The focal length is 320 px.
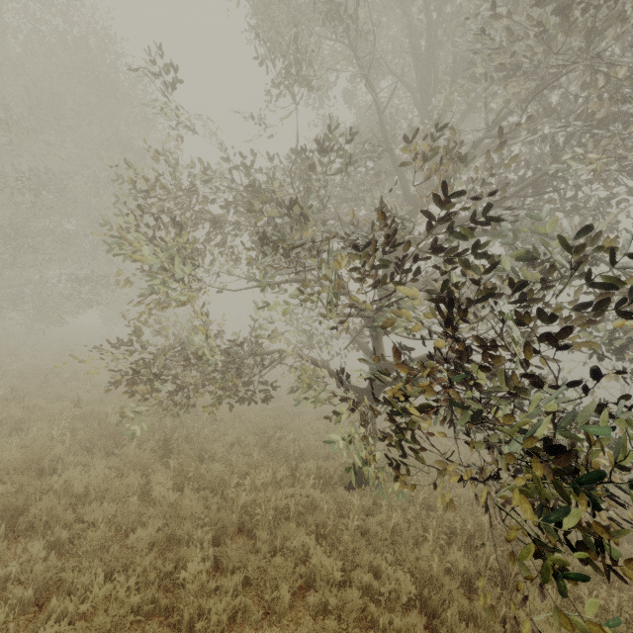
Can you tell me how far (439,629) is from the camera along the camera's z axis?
14.9ft

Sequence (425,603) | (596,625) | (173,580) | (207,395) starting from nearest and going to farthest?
1. (596,625)
2. (173,580)
3. (425,603)
4. (207,395)

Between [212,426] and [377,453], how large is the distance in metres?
7.34

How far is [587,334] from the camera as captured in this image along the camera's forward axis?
5414mm

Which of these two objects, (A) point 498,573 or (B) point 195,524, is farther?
(A) point 498,573

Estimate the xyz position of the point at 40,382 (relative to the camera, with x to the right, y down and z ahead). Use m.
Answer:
(-9.50, 2.26, 10.88)

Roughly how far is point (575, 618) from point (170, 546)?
17.9 ft

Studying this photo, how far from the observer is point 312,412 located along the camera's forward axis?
1426 cm

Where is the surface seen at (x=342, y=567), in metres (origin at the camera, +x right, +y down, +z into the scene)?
(0.44, 4.19, 5.29)

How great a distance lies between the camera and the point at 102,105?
12695 mm

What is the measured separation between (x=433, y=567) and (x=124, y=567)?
4.72 meters

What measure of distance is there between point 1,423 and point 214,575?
7.16 meters

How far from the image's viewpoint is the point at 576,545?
8.20 ft

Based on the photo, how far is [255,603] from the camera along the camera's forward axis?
4.55 m

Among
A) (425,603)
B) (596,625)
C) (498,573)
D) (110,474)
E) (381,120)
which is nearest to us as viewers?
(596,625)

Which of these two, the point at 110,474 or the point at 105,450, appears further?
the point at 105,450

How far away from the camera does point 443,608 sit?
15.6 feet

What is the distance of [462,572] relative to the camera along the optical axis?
18.7 feet

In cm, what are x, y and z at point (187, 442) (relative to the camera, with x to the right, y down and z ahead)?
(-384, 375, 941)

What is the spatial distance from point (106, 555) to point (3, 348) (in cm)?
1593

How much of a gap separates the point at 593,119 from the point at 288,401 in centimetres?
1467

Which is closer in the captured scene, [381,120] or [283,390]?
[381,120]
